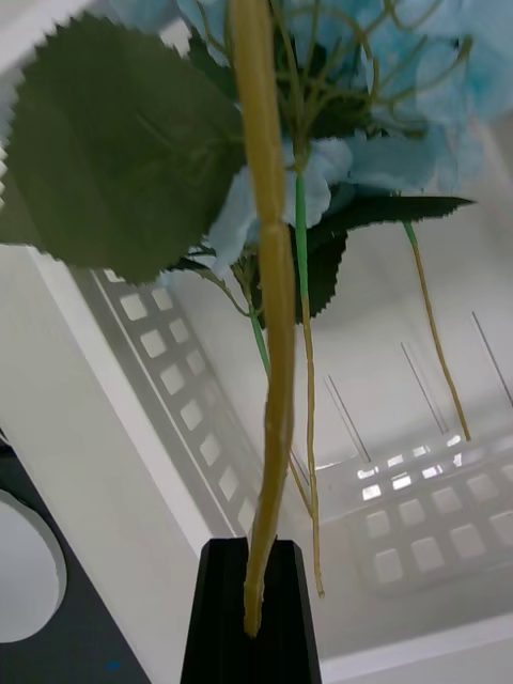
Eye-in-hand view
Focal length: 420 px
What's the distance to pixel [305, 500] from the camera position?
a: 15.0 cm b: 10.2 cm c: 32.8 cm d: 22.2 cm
c: 32.8 cm
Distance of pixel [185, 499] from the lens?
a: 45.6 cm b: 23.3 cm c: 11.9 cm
b: 23.3 cm
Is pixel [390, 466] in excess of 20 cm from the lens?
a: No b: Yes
b: Yes
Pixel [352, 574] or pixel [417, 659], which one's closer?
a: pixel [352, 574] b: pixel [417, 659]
b: pixel [417, 659]
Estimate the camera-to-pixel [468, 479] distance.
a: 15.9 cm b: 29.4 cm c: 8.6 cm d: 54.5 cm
b: 29.4 cm
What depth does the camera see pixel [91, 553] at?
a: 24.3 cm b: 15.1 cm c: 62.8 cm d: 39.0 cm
d: 39.0 cm
